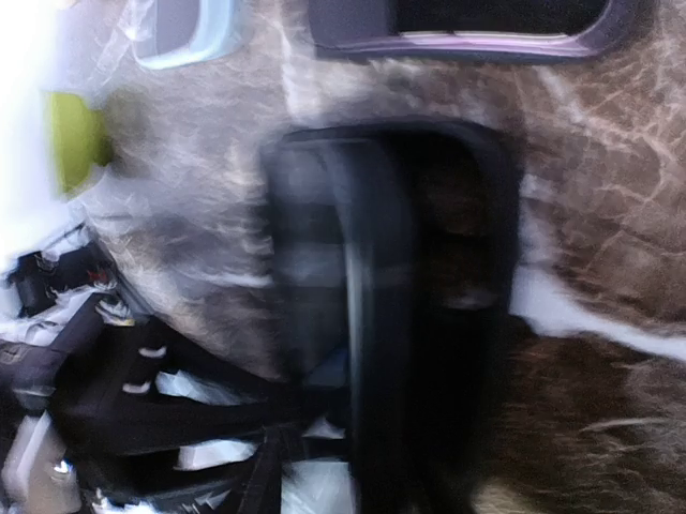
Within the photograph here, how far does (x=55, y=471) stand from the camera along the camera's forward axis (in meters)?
0.094

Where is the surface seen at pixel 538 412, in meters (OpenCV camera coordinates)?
(0.048, 0.036, 0.071)

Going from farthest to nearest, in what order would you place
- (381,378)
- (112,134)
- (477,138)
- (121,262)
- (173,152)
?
1. (121,262)
2. (112,134)
3. (173,152)
4. (381,378)
5. (477,138)

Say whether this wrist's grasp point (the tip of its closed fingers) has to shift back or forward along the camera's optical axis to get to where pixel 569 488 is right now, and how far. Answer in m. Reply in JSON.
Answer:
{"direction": "back", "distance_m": 0.026}

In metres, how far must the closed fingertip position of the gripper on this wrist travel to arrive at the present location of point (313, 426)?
0.037

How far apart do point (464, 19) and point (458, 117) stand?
20 millimetres

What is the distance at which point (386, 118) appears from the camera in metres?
0.078

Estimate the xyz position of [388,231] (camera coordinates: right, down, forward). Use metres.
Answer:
(0.012, -0.006, 0.078)

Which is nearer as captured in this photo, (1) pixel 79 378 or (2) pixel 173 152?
(1) pixel 79 378

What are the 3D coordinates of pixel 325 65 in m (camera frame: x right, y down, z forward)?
(-0.002, -0.049, 0.085)

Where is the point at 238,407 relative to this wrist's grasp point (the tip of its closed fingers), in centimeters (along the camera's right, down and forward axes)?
(-3.6, 0.5, 3.6)

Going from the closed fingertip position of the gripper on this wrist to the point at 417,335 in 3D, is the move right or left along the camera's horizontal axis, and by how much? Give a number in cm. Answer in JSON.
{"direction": "right", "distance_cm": 1.9}

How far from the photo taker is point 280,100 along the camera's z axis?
0.327 feet

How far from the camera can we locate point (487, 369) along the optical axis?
7.7cm

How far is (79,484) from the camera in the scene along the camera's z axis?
11.1cm

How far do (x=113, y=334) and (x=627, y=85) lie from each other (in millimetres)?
183

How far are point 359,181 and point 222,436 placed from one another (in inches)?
4.06

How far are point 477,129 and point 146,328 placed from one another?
0.147 meters

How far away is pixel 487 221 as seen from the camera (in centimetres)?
6.8

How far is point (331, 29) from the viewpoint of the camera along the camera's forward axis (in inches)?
2.70

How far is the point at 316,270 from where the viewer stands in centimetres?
10.7

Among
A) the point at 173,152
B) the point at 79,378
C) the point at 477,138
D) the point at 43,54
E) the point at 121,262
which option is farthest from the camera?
the point at 43,54

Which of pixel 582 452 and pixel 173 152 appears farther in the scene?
pixel 173 152

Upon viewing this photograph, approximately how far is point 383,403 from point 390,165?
0.057 m

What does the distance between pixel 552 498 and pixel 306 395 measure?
9.3 centimetres

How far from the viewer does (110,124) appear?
0.234m

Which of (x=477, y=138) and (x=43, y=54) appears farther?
(x=43, y=54)
